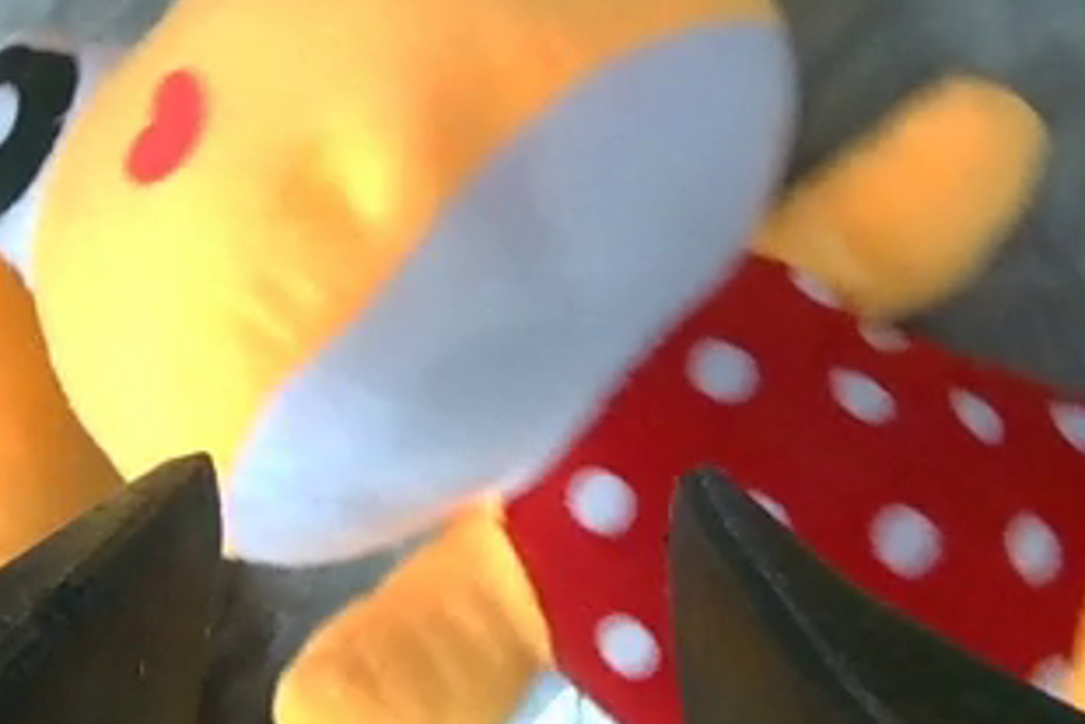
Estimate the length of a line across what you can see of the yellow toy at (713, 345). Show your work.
Actual size ~ 13.2 cm
Endpoints: (277, 700), (1016, 100)
Apparent size = sqrt((1016 - 277)**2 + (700 - 100)**2) = 952 px
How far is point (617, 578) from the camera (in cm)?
18.3
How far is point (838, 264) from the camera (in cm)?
19.1
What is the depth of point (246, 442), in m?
0.175
